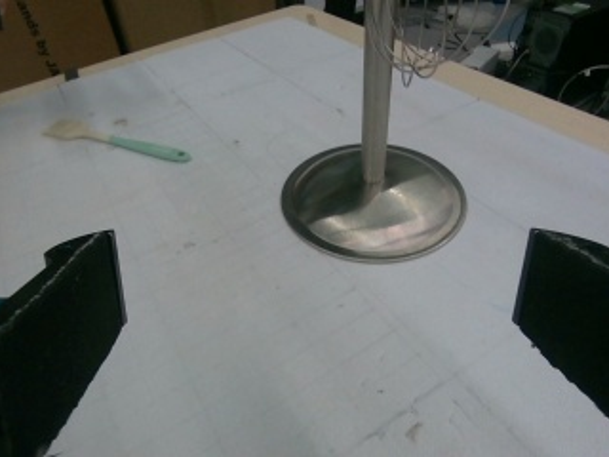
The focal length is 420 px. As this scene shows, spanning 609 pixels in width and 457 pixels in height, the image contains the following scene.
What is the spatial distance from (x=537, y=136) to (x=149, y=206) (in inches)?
14.02

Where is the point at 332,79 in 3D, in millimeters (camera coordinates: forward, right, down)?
(507, 33, -182)

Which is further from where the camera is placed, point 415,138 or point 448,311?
point 415,138

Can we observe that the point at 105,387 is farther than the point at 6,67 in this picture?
No

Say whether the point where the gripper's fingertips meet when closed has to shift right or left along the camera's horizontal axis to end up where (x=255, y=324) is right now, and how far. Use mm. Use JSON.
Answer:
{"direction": "left", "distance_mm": 32}

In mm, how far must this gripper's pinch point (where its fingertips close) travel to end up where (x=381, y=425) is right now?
144

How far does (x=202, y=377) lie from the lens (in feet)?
0.777

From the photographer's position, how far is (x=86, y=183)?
38.3 cm

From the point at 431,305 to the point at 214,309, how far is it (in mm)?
139

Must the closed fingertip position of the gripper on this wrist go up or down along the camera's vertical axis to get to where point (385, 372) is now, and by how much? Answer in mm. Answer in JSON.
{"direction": "down", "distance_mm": 74}

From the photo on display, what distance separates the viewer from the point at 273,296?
277 mm

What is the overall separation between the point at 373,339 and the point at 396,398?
0.120 feet

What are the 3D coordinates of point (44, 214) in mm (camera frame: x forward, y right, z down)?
(354, -233, -13)

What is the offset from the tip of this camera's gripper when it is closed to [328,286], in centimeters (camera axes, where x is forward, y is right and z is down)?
(16.8, 1.5, 3.3)

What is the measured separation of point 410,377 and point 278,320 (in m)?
0.084

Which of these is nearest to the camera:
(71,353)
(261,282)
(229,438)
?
(71,353)

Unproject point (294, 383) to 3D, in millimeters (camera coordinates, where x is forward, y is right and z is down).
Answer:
(233, -6, 87)

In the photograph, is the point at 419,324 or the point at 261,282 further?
the point at 261,282

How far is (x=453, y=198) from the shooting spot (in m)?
0.332

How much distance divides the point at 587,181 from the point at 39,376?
39.1 centimetres

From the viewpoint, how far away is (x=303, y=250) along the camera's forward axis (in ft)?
1.004

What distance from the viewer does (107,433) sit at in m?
0.216

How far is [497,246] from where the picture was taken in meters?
0.298

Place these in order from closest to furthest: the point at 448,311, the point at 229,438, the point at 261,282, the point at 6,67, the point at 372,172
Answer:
the point at 229,438
the point at 448,311
the point at 261,282
the point at 372,172
the point at 6,67

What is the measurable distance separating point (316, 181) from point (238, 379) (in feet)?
0.596

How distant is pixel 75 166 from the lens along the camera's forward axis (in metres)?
0.406

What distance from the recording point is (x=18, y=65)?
159.8 cm
